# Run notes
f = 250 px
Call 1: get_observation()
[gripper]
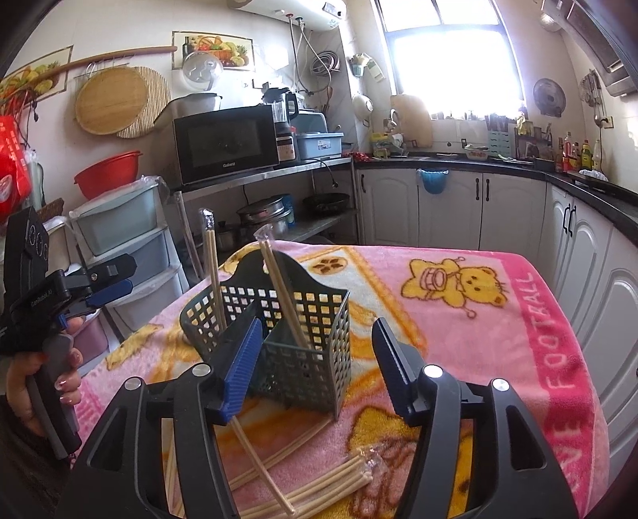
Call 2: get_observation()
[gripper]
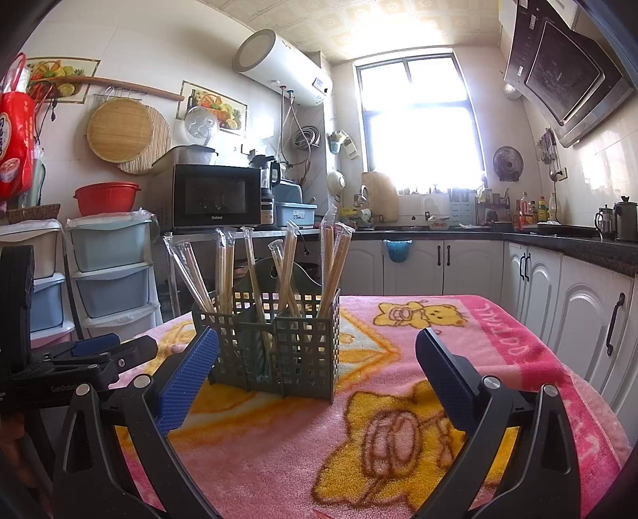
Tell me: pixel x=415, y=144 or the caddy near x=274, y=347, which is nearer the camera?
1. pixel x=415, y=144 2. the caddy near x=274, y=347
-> 2
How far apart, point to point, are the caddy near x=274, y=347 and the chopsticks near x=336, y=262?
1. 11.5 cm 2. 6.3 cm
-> 1
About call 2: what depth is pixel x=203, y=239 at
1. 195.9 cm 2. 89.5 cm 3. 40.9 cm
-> 2
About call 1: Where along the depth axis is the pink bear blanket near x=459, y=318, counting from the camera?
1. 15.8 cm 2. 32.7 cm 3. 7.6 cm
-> 2
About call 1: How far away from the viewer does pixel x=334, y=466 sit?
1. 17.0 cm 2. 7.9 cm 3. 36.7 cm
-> 1
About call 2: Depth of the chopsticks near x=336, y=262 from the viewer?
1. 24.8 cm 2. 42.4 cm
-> 1
